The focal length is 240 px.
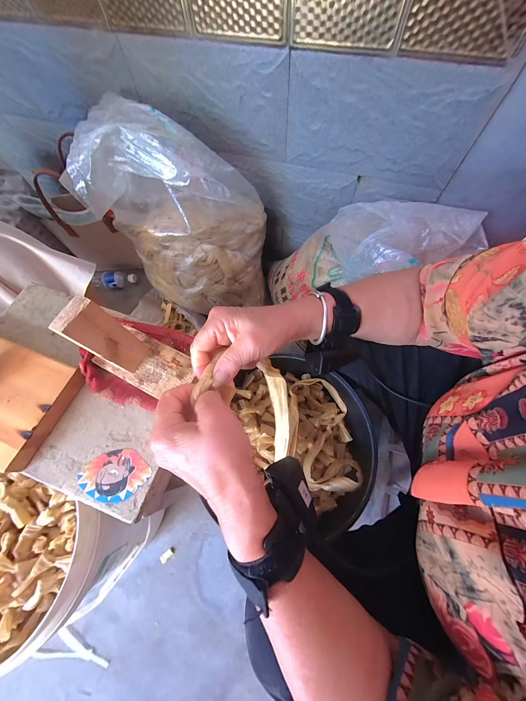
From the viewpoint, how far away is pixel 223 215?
65.8cm

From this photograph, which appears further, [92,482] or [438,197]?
[438,197]

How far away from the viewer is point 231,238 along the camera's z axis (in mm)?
684

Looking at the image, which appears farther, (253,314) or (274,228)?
(274,228)

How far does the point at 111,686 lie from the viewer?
53.3 centimetres

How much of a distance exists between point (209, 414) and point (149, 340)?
0.22 metres

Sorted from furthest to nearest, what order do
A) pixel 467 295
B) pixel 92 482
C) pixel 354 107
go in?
1. pixel 354 107
2. pixel 92 482
3. pixel 467 295

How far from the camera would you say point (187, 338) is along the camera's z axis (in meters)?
0.38

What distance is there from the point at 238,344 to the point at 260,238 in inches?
24.80

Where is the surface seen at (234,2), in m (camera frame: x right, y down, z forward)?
(-0.052, -0.620, 0.430)

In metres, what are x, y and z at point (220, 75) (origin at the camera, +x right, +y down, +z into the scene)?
(-0.092, -0.596, 0.523)

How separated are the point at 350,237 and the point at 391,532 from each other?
0.56 meters

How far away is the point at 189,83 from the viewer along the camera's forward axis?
1.804ft

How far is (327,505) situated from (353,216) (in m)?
0.55

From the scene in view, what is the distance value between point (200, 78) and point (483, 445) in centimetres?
83.3

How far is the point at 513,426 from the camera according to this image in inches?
7.67

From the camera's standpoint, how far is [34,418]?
310 mm

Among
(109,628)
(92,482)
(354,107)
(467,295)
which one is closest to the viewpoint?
(467,295)

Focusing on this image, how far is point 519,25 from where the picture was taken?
38.4 centimetres

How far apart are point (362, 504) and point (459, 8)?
0.80 metres

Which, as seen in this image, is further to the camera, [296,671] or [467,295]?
[467,295]

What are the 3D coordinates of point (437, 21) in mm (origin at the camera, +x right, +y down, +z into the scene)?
(292, -551, 404)

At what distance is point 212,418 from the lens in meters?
0.19
